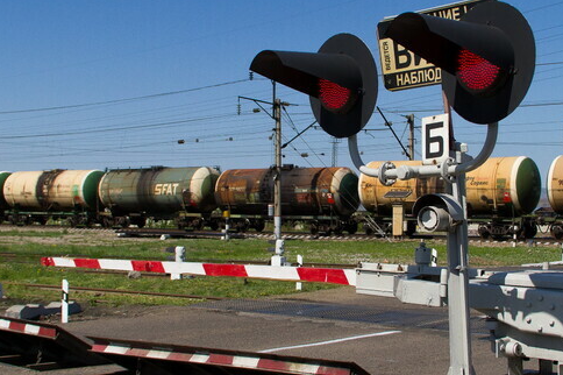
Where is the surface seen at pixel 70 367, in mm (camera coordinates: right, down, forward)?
(-2289, 1951, 8591)

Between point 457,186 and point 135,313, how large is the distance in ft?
32.9

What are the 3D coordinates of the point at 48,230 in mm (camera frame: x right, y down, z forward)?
(-14484, 2644, 49296)

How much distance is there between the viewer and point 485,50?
3558mm

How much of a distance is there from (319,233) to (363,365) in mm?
32631

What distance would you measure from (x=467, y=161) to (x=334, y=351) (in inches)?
230

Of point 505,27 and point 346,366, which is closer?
point 505,27

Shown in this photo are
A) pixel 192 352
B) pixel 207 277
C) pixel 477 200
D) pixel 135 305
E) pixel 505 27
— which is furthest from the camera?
pixel 477 200

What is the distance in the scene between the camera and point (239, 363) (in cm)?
626

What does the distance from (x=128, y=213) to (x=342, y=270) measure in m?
38.6

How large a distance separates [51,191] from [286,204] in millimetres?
18014

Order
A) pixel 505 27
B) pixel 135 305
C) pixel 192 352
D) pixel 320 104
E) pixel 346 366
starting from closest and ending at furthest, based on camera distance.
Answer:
pixel 505 27 → pixel 320 104 → pixel 346 366 → pixel 192 352 → pixel 135 305

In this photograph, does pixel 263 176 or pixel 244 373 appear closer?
pixel 244 373

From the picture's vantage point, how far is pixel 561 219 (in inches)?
1380

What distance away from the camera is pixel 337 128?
456cm

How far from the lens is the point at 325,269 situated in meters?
10.3

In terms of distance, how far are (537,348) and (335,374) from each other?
7.24 ft

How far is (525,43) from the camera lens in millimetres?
3643

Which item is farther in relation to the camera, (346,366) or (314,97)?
(346,366)

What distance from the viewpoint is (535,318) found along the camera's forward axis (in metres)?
3.64

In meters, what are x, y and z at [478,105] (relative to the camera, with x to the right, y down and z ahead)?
(0.95, -0.39, 3.77)

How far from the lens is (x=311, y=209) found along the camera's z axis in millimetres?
39788

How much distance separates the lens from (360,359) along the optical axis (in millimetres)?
8856
